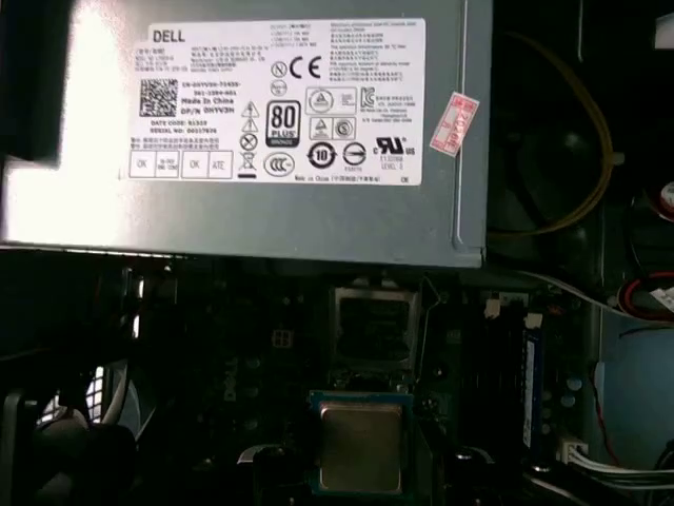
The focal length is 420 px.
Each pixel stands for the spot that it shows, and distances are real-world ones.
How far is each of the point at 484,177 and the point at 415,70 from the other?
0.105ft

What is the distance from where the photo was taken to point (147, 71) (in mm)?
110

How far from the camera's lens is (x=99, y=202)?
111 millimetres

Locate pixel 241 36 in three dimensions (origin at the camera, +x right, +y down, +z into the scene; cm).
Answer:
(-2.5, -5.8, 10.8)

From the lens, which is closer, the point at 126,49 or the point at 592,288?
the point at 126,49

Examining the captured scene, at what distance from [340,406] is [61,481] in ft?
0.31

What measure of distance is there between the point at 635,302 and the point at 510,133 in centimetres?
11.4

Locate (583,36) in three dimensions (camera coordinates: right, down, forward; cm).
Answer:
(6.2, -5.6, 10.4)

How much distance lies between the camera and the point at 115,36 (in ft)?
0.37

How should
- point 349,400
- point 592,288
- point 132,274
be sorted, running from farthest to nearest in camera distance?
1. point 592,288
2. point 132,274
3. point 349,400

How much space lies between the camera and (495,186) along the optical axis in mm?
249

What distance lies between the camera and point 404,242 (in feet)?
0.34

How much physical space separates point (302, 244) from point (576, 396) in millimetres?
201

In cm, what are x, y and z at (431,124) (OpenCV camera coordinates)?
(2.4, -3.3, 10.3)

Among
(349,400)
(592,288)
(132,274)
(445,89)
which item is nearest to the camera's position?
(445,89)

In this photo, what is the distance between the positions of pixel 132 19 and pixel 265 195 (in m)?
0.06

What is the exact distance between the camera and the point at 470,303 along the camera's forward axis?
237mm

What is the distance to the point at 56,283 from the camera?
15.5 cm

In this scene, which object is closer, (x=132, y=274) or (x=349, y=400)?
(x=349, y=400)

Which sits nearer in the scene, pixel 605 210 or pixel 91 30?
pixel 91 30

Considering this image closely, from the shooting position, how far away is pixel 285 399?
244 mm

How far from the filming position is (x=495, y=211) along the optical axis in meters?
0.25

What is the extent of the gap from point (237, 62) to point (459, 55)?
0.06m
